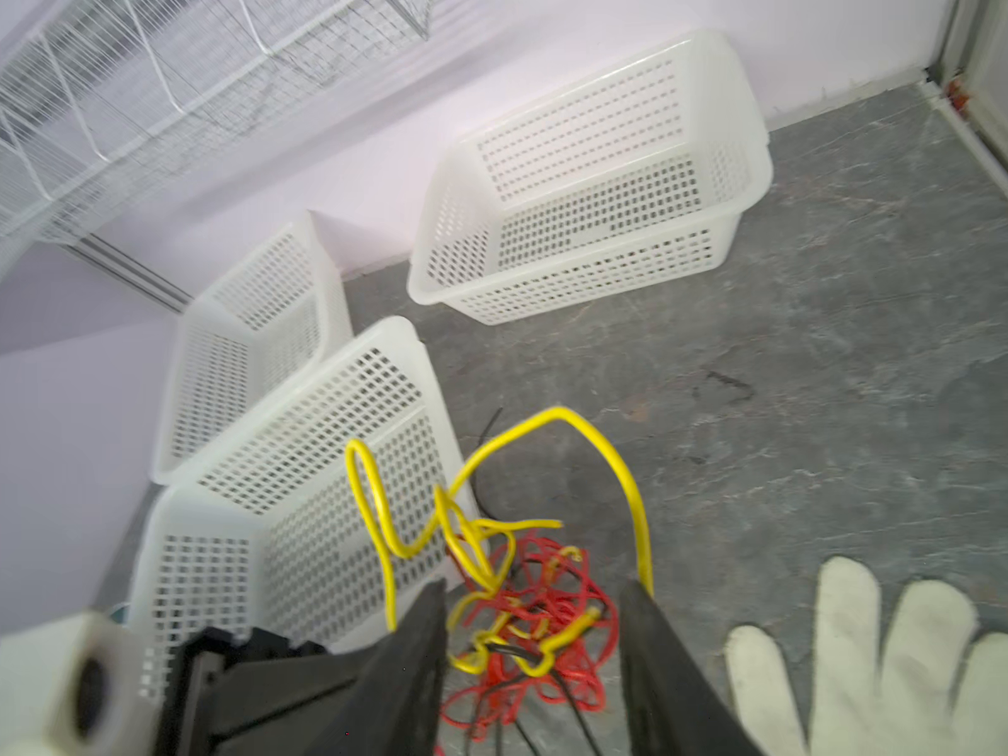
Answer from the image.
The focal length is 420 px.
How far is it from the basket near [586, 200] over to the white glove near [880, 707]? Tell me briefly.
About 50.6 centimetres.
